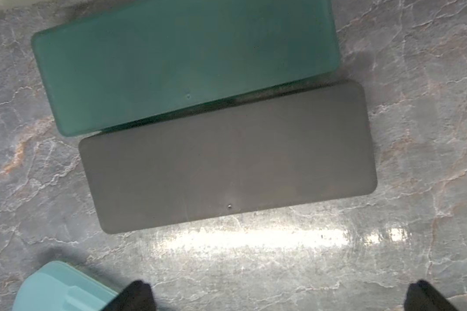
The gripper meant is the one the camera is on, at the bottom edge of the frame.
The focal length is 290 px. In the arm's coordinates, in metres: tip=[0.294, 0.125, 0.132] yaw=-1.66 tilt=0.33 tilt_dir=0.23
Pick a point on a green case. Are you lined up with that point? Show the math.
Green case: pixel (226, 37)
Spot straight below the gripper: (291, 197)
Error right in the image ≈ -0.040 m
Error up in the image ≈ 0.092 m
Image right, in the arm's axes = (cos(yaw), sin(yaw)) = (cos(-1.66), sin(-1.66)) = (-0.089, -0.996)
Image up, in the arm's axes = (-sin(yaw), cos(yaw)) = (0.996, -0.089)
Move = error right × image right + error up × image up = -0.040 × (-0.089, -0.996) + 0.092 × (0.996, -0.089) = (0.095, 0.032) m
Target = tip + move = (0.294, 0.125) + (0.095, 0.032) = (0.389, 0.157) m
Length of the move = √(0.095² + 0.032²) = 0.100 m
Lined up (within 0.02 m)? 0.100 ≥ 0.02, so no
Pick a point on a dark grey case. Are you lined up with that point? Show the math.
Dark grey case: pixel (278, 152)
Spot straight below the gripper: (291, 197)
Error right in the image ≈ -0.008 m
Error up in the image ≈ 0.027 m
Image right, in the arm's axes = (cos(yaw), sin(yaw)) = (cos(-1.66), sin(-1.66)) = (-0.089, -0.996)
Image up, in the arm's axes = (-sin(yaw), cos(yaw)) = (0.996, -0.089)
Move = error right × image right + error up × image up = -0.008 × (-0.089, -0.996) + 0.027 × (0.996, -0.089) = (0.028, 0.006) m
Target = tip + move = (0.294, 0.125) + (0.028, 0.006) = (0.322, 0.131) m
Length of the move = √(0.028² + 0.006²) = 0.029 m
Lined up (within 0.02 m)? 0.029 ≥ 0.02, so no
